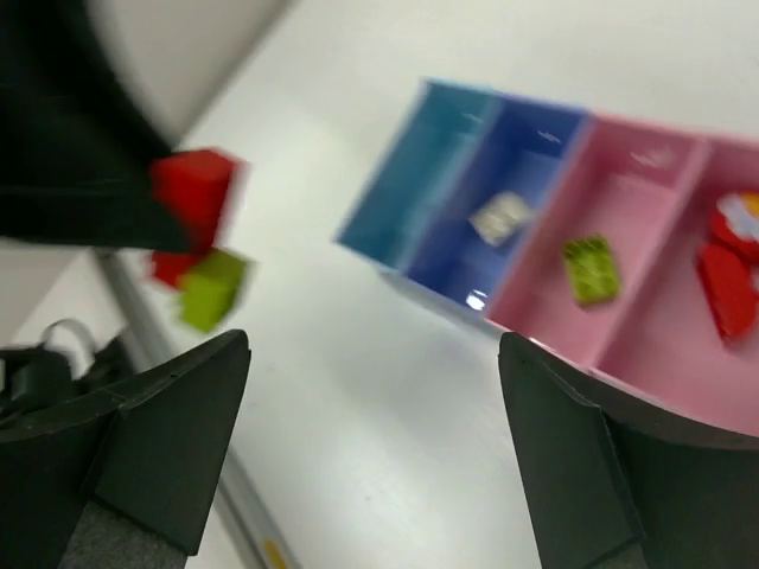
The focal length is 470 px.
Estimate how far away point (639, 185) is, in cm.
36.9
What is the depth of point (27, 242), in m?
0.195
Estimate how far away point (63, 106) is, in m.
0.179
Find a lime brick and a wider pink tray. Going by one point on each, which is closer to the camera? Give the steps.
Lime brick: pixel (209, 287), depth ≈ 20.7 cm
Wider pink tray: pixel (642, 184), depth ≈ 36.7 cm
Compare the depths: 20.7 < 36.7
Answer: lime brick
